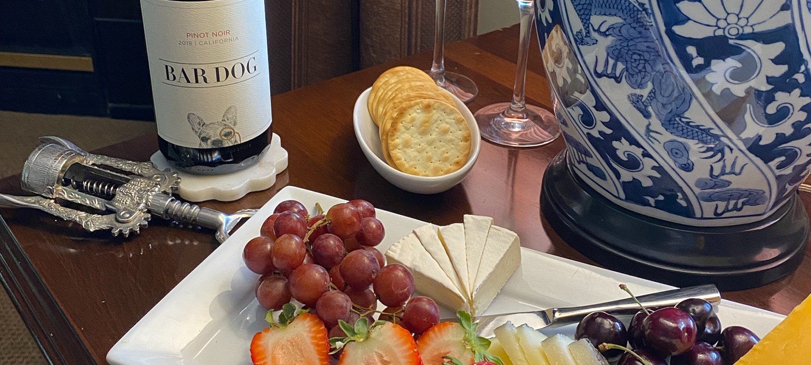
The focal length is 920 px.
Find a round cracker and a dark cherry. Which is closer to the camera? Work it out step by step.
Round cracker: at (429, 138), depth ≈ 57.7 cm
Dark cherry: at (669, 332), depth ≈ 42.5 cm
Comparison: 42.5 < 57.7
Closer to the camera: dark cherry
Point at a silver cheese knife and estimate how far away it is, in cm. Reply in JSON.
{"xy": [584, 310], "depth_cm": 46.7}
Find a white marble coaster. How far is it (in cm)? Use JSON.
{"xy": [230, 180], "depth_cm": 57.3}
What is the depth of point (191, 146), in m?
0.551
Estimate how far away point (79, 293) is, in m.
0.489
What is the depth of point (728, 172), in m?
0.463
